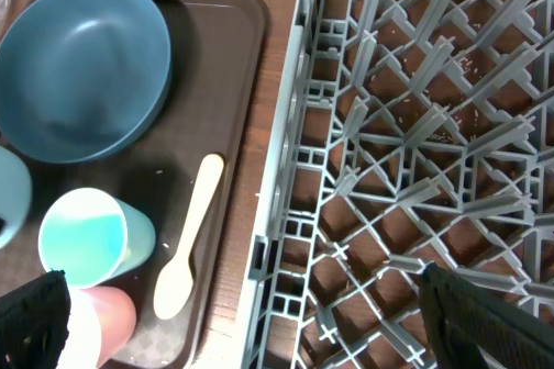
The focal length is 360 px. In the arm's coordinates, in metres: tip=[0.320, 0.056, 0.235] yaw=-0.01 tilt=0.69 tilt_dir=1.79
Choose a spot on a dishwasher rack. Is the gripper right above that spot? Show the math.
Dishwasher rack: pixel (444, 154)
Spot straight below the gripper: (285, 271)
Gap right in the picture ≈ 0.142 m
Gap up in the picture ≈ 0.102 m
Picture right, in the arm's axes = (cos(yaw), sin(yaw)) = (cos(-0.01), sin(-0.01)) = (1.000, -0.010)
Picture up, in the arm's axes = (-sin(yaw), cos(yaw)) = (0.010, 1.000)
Move = gap right × picture right + gap up × picture up = 0.142 × (1.000, -0.010) + 0.102 × (0.010, 1.000) = (0.143, 0.101) m
New position = tip + move = (0.320, 0.056) + (0.143, 0.101) = (0.463, 0.157) m
Distance to move = √(0.143² + 0.101²) = 0.175 m
Lined up (within 0.02 m)? 0.175 ≥ 0.02, so no
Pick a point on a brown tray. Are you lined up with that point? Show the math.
Brown tray: pixel (214, 17)
Spot straight below the gripper: (285, 271)
Gap right in the picture ≈ -0.072 m
Gap up in the picture ≈ 0.271 m
Picture right, in the arm's axes = (cos(yaw), sin(yaw)) = (cos(-0.01), sin(-0.01)) = (1.000, -0.010)
Picture up, in the arm's axes = (-sin(yaw), cos(yaw)) = (0.010, 1.000)
Move = gap right × picture right + gap up × picture up = -0.072 × (1.000, -0.010) + 0.271 × (0.010, 1.000) = (-0.069, 0.272) m
New position = tip + move = (0.320, 0.056) + (-0.069, 0.272) = (0.251, 0.328) m
Distance to move = √((-0.069)² + 0.272²) = 0.281 m
Lined up (within 0.02 m)? 0.281 ≥ 0.02, so no
